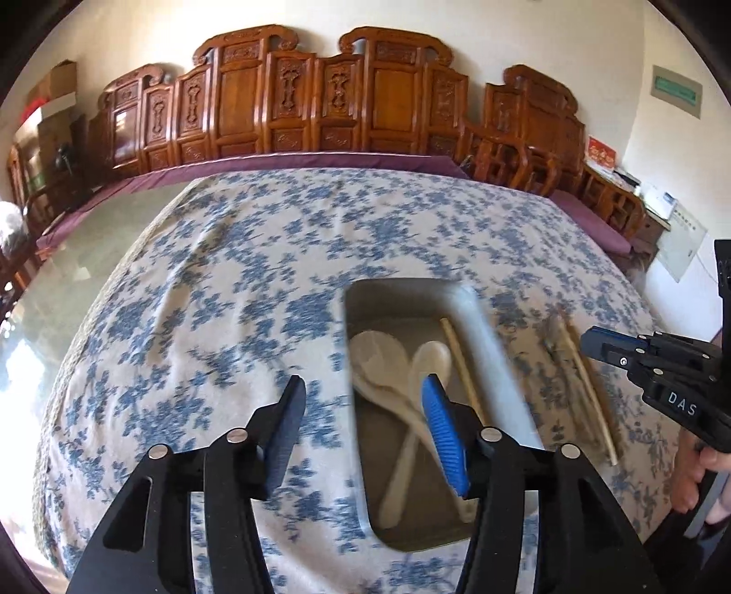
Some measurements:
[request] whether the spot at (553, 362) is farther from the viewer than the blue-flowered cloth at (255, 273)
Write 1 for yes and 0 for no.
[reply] 0
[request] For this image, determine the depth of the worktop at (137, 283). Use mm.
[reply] about 290 millimetres
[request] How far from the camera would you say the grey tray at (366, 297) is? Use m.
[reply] about 0.250 metres
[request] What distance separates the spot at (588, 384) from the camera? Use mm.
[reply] about 237 millimetres
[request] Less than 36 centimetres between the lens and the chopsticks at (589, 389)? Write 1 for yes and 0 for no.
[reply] 1
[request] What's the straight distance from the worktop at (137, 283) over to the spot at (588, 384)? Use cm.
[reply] about 58.1 centimetres
